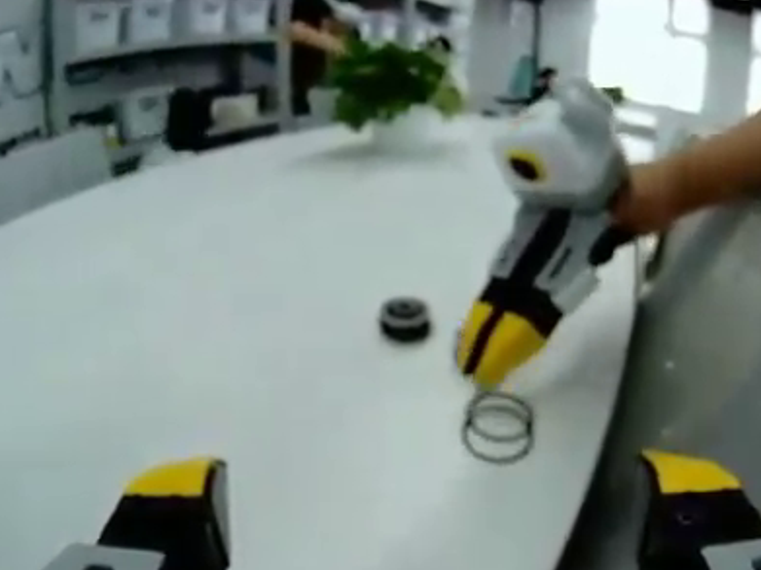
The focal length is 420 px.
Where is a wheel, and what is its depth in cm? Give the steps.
Location: (407, 320)
Edge pixels: (380, 320), (429, 320)
Size in the image = 429 − 380 = 49 px
True size ≈ 3.8 cm
Depth = focal length × true size / size in the image = 420 × 3.8 / 49 = 32.6 cm
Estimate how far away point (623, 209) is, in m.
0.26
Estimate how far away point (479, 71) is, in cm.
502.1
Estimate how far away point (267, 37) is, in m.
2.05
